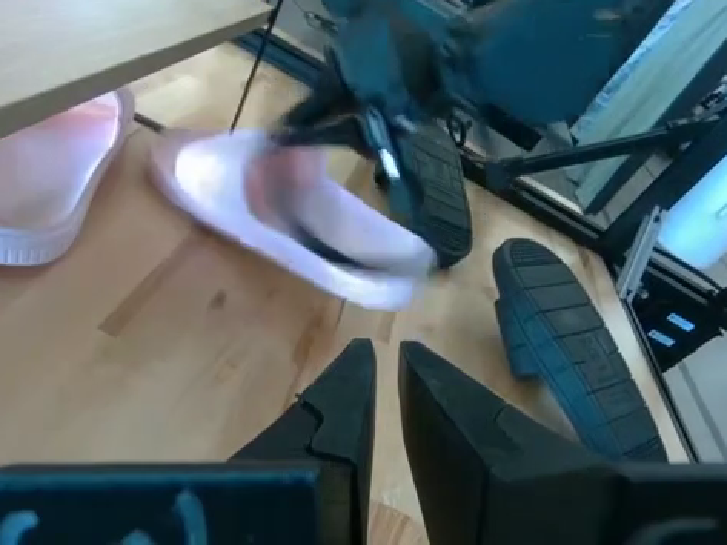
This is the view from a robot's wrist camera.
How far away from the viewer does the black slide seen at <561, 350> sit?
Roughly 0.379 m from the viewpoint.
What's the distance from my viewpoint to the pink slide seen at <2, 204>?
It's roughly 0.313 m from the lens.
Is the pink slide seen at <2, 204> right of the gripper or left of it?
Hmm, left.
In this wrist-cam shot, is the black slide seen at <561, 350> right of the fingers? Write 1 for yes and 0 for no.
1
